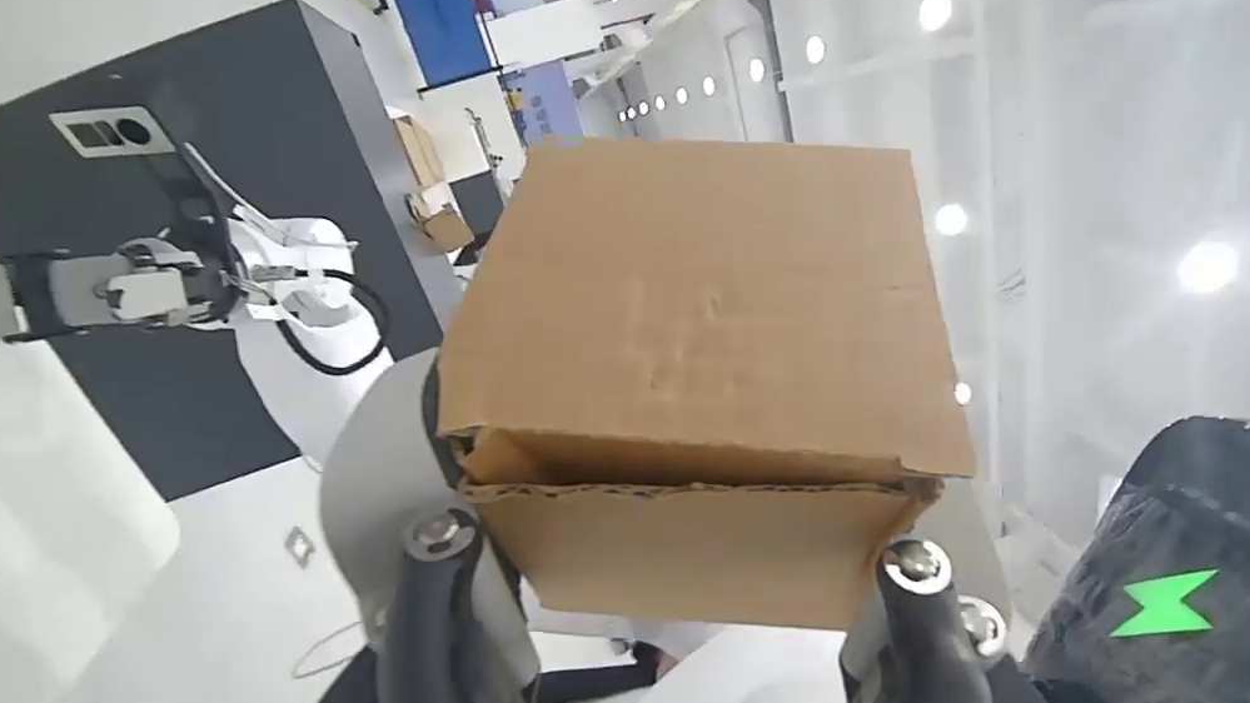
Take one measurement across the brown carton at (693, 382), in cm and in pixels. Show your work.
Physical size ≈ 7.6 cm
Edge pixels: (440, 376), (953, 389)
Apparent size = √((953 − 440)² + (389 − 376)²) = 513 px
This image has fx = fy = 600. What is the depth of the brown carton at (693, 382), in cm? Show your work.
Distance from the camera = focal length × physical size ÷ apparent size = 600 × 7.6 ÷ 513 = 8.9 cm
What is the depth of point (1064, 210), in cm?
511.9
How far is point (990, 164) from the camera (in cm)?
571.5
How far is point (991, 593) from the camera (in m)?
0.09
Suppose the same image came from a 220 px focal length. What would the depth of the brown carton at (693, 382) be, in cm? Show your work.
Distance from the camera = focal length × physical size ÷ apparent size = 220 × 7.6 ÷ 513 = 3.3 cm
